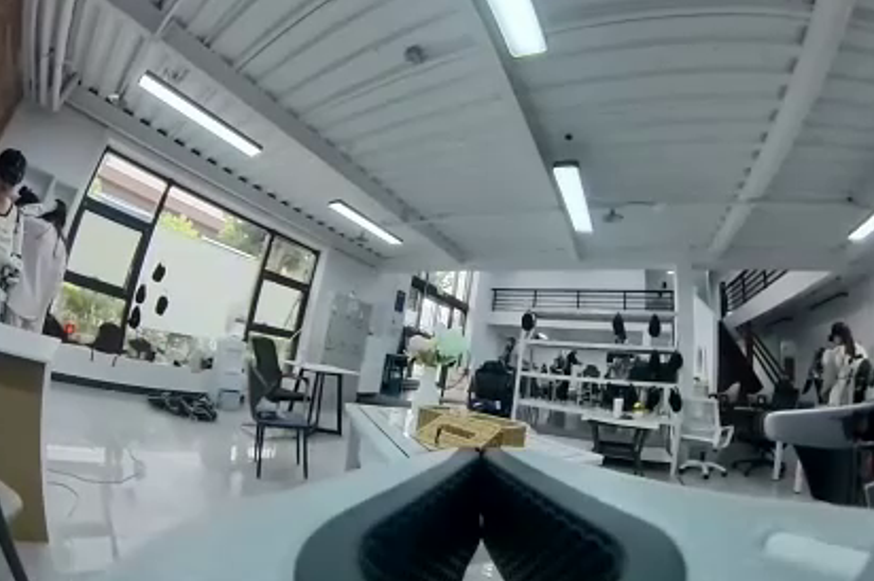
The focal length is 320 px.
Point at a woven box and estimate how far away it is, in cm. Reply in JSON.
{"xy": [467, 427], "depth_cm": 73.0}
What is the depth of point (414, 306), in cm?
543.9
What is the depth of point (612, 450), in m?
2.96
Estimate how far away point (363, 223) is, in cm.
382.1
